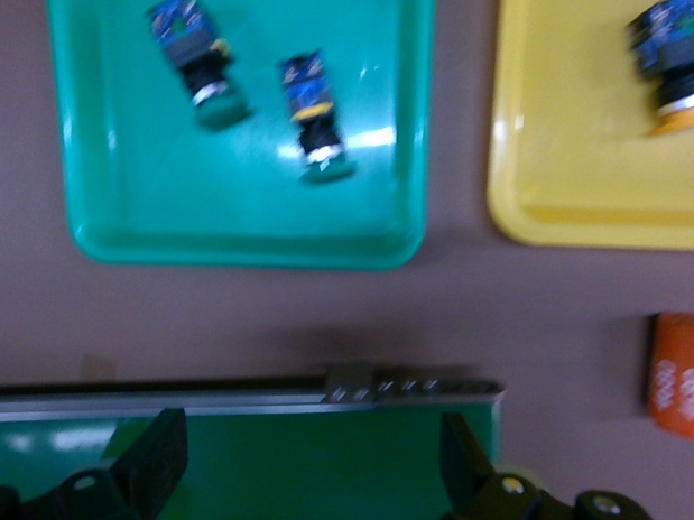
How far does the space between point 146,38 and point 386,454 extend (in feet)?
1.09

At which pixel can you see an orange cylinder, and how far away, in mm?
(677, 372), 300 mm

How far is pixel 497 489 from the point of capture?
0.337ft

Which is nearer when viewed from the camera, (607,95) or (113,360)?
(607,95)

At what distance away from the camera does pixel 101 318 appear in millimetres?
345

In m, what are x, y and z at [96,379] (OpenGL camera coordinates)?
(-0.206, -0.098, -0.353)

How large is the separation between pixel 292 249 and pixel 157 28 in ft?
0.55

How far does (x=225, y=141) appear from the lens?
0.32 metres

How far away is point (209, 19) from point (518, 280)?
283 millimetres

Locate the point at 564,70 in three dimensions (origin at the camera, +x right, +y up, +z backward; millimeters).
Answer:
(150, 131, -299)

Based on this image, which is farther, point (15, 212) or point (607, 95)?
point (15, 212)

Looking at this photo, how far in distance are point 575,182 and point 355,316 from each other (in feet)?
0.62

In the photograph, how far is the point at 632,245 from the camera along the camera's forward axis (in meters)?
0.30

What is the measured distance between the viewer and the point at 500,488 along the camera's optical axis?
103 mm

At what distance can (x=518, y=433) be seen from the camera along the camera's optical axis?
344 millimetres

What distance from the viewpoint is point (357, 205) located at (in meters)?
0.32

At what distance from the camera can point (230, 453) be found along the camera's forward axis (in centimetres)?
27.9

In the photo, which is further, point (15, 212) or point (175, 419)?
point (15, 212)
